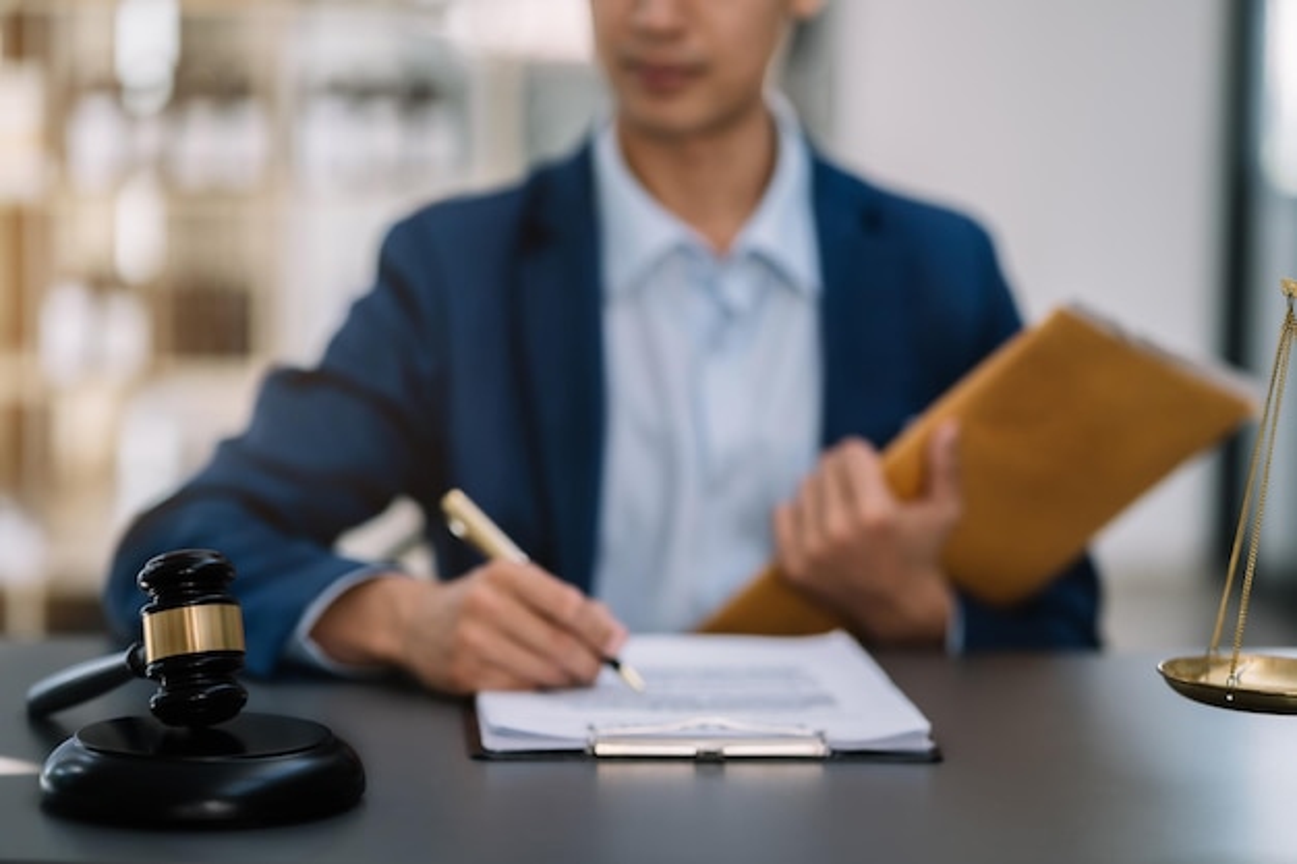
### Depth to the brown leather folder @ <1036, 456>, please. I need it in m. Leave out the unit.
1.59

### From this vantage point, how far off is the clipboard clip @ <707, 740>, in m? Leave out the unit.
1.18

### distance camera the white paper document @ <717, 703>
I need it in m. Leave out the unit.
1.26

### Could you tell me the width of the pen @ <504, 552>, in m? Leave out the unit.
0.01

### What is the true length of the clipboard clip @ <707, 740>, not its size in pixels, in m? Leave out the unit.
0.10

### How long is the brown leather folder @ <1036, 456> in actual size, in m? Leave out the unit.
0.32

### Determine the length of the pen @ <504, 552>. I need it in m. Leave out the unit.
0.13

